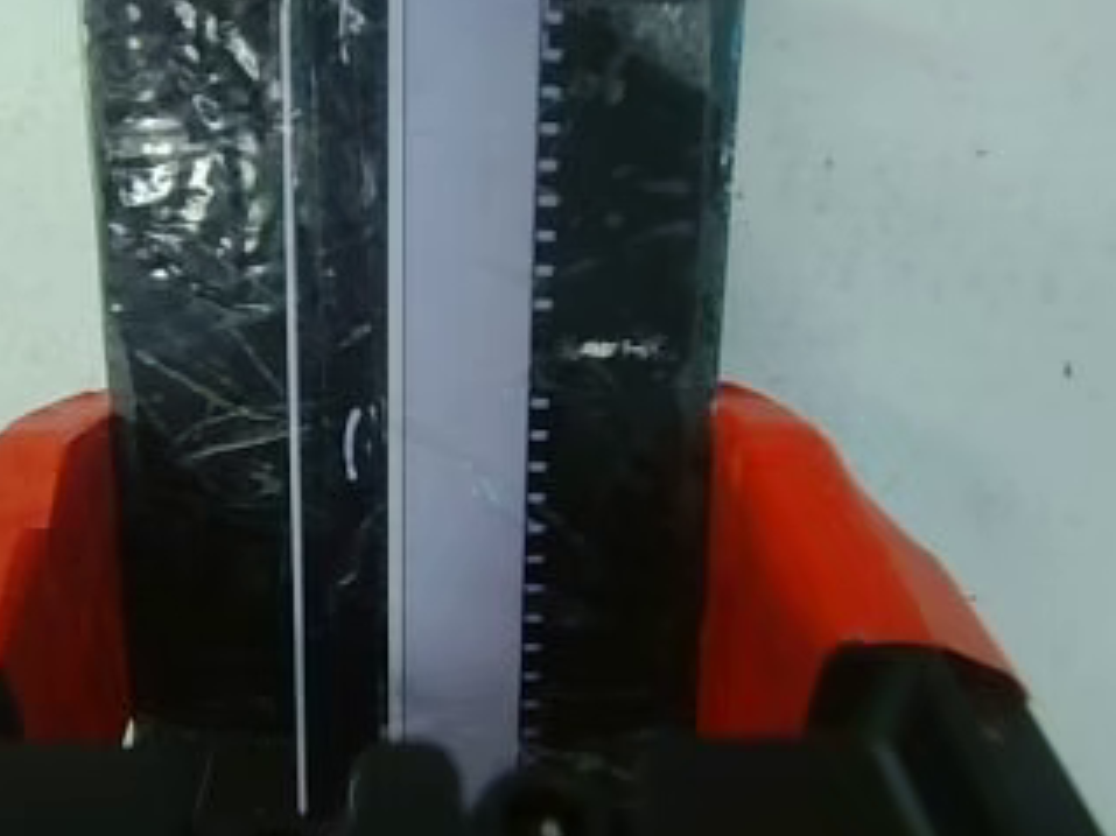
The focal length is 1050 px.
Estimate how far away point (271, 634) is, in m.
0.11
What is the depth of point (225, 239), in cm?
10.4
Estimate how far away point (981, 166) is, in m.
0.17
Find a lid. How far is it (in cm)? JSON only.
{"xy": [404, 162], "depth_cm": 10.1}
